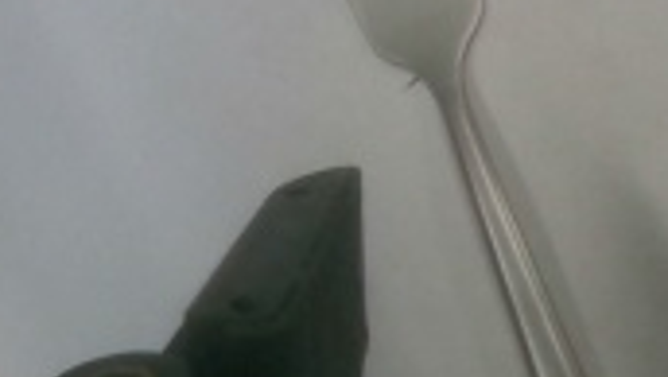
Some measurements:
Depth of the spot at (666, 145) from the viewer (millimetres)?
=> About 137mm.
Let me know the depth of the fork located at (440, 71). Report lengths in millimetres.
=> The depth is 152mm.
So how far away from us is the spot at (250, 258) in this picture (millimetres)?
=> Close to 83mm.
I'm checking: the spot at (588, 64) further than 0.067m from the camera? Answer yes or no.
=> yes
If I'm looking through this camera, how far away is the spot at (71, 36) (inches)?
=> Maybe 7.0in.
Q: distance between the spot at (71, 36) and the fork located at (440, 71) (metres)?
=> 0.076m or so.
